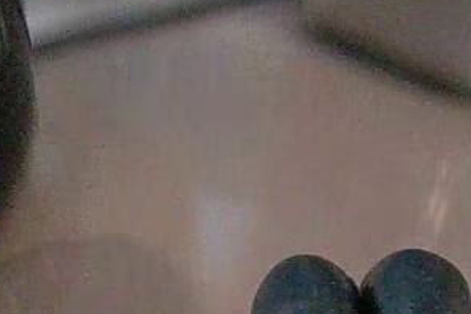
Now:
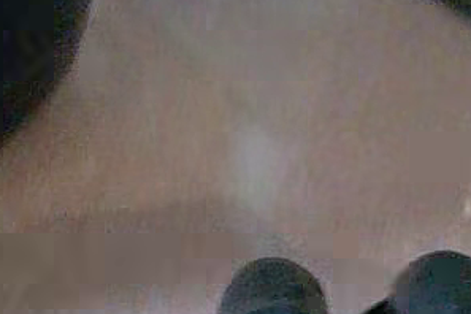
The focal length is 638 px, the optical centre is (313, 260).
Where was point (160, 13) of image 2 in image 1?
[101, 109]
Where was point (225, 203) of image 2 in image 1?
[180, 278]
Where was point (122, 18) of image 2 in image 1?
[66, 118]
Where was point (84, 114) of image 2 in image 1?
[40, 213]
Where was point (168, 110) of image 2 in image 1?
[118, 198]
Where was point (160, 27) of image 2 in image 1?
[102, 122]
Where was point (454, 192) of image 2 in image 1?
[391, 239]
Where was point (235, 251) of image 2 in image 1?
out of view
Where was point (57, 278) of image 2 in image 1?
out of view
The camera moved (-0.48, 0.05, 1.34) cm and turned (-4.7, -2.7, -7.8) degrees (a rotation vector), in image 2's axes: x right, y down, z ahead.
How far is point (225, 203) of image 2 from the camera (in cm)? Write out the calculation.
In image 1: (180, 278)
Lens distortion: small
Corrected for the turn = (180, 278) rotated by (4.7, 2.7, 7.8) degrees = (213, 210)
Shift in x = 213 - 225 = -12 px
Pixels from centre = 213 - 313 = -100 px
Depth = (focal length * move right - pixels from centre * move ahead) / shift = (638 * (-0.48) - (-100) * 1.34) / (-12) = (-306.24 - (-134)) / (-12) = -172.24 / (-12) = 14.4 cm
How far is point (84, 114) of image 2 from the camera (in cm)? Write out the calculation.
In image 1: (40, 213)
Lens distortion: small
Corrected for the turn = (40, 213) rotated by (4.7, 2.7, 7.8) degrees = (84, 127)
Shift in y = 127 - 114 = 13 px
Pixels from centre = 127 - 260 = -133 px
Depth = (focal length * move down - pixels from centre * move ahead) / shift = (638 * 0.05 - (-133) * 1.34) / 13 = (31.9 - (-178.22)) / 13 = 210.12 / 13 = 16.2 cm
